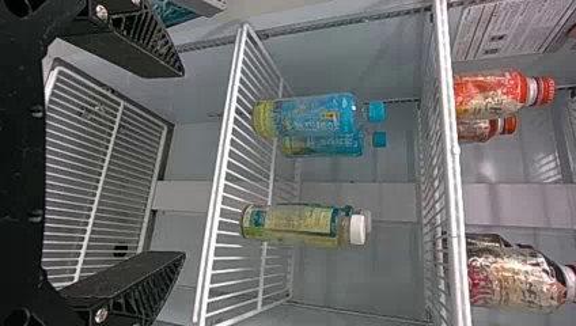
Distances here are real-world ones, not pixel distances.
The distance from the point at (506, 223) to the point at (174, 188) is 80 centimeters.
The distance between the lens and the point at (122, 109) is 77 centimeters.
A straight line from the point at (67, 151) to the point at (337, 22) would be 67 centimeters long.
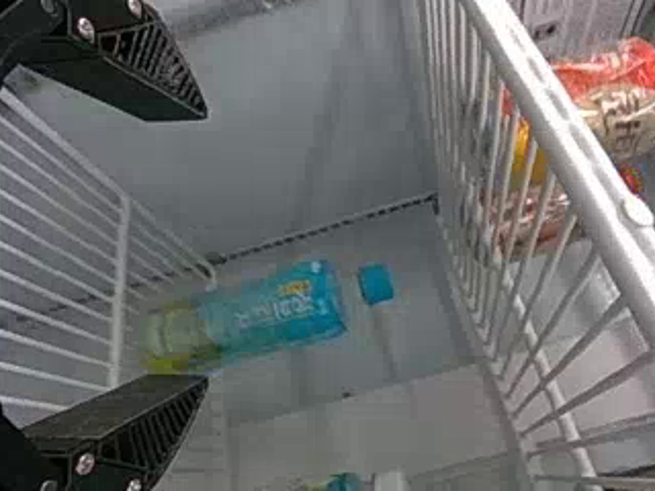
The distance from the point at (250, 236) to the point at (154, 352) is 19 centimeters.
The distance between the lens and the point at (373, 43) is 33 centimeters.
A straight line from the point at (209, 397) to the point at (373, 43) would be 37 centimeters long.
